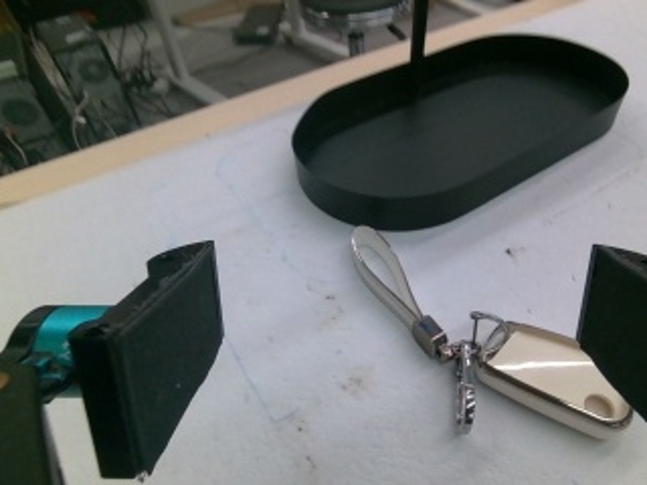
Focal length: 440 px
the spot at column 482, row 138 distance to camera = 13.8 inches
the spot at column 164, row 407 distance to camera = 2.9 inches
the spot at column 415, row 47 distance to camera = 14.3 inches
